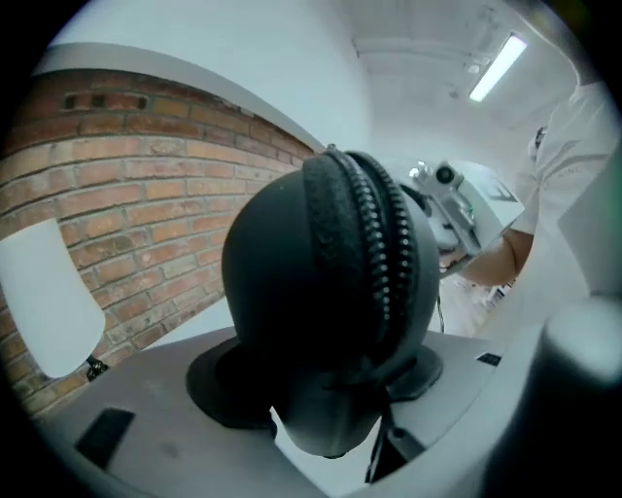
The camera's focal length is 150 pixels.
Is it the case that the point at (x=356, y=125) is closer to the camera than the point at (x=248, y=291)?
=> no
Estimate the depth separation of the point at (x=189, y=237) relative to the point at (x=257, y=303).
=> 308 millimeters
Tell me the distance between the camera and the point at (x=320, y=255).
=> 62 millimeters
